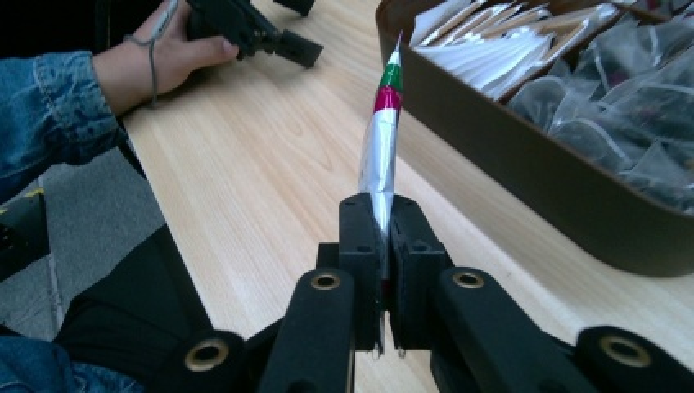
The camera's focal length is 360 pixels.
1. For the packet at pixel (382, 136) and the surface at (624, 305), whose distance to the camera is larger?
the surface at (624, 305)
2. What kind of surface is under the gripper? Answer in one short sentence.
It is a light wood-grain tabletop.
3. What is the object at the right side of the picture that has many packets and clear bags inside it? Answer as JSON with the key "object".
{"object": "brown box"}
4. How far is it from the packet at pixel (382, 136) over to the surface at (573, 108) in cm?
approximately 14.2 cm
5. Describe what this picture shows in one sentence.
A black gripper holds a thin silver packet with green and magenta bands over a table, with a brown container of packets and clear bags on the right and a person's hand holding a black device at the upper left.
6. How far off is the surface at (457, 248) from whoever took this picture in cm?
approximately 21.8 cm
